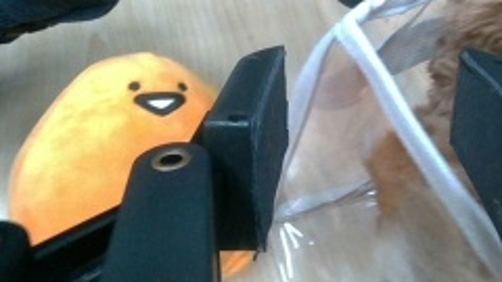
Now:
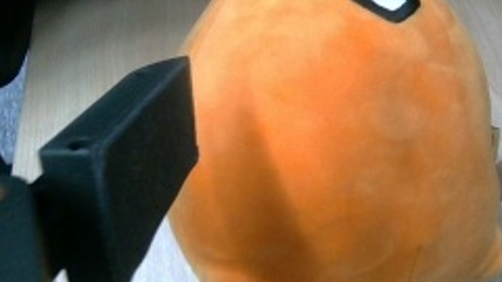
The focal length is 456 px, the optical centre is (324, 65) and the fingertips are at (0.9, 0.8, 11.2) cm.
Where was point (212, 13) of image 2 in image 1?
[49, 112]
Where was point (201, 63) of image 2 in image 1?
[35, 148]
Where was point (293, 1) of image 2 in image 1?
[97, 105]
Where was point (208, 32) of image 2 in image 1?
[43, 126]
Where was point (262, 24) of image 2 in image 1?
[75, 121]
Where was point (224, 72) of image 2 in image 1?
[48, 153]
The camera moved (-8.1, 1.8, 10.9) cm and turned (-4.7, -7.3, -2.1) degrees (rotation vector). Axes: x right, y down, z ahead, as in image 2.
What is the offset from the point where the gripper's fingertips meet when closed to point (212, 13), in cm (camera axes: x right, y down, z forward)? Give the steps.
Match in image 1: (49, 112)
Lens distortion: small
With the camera's turn undone = (49, 112) rotated by (4.7, 7.3, 2.1) degrees = (123, 64)
Parallax in x = 123 - 212 = -89 px
Pixels from centre = 123 - 324 = -201 px
Depth = (focal length × move right - pixels from centre × move ahead) / parallax = (456 × (-8.1) - (-201) × 10.9) / (-89) = (-3693.6 - (-2190.9)) / (-89) = -1502.7 / (-89) = 16.9 cm
Right of the camera = (x - centre x) × depth / focal length = (212 - 324) × 16.9 / 456 = -4.2 cm
Down from the camera = (y - centre y) × depth / focal length = (13 - 65) × 16.9 / 456 = -1.9 cm
Offset = (right, down, depth) - fingertips = (-4.2, -1.9, 16.9) - (0.9, 0.8, 11.2) = (-5.1, -2.7, 5.7) cm
Between the fingers? no
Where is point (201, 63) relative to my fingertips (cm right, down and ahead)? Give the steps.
Match in image 1: (35, 148)
Lens distortion: small
With the camera's turn undone = (35, 148) rotated by (4.7, 7.3, 2.1) degrees = (111, 97)
Parallax in x = 111 - 201 = -90 px
Pixels from centre = 111 - 324 = -213 px
Depth = (focal length × move right - pixels from centre × move ahead) / parallax = (456 × (-8.1) - (-213) × 10.9) / (-90) = (-3693.6 - (-2321.7)) / (-90) = -1371.9 / (-90) = 15.2 cm
Right of the camera = (x - centre x) × depth / focal length = (201 - 324) × 15.2 / 456 = -4.1 cm
Down from the camera = (y - centre y) × depth / focal length = (63 - 65) × 15.2 / 456 = -0.1 cm
Offset = (right, down, depth) - fingertips = (-4.1, -0.1, 15.2) - (0.9, 0.8, 11.2) = (-5.0, -0.9, 4.0) cm
Between the fingers? no
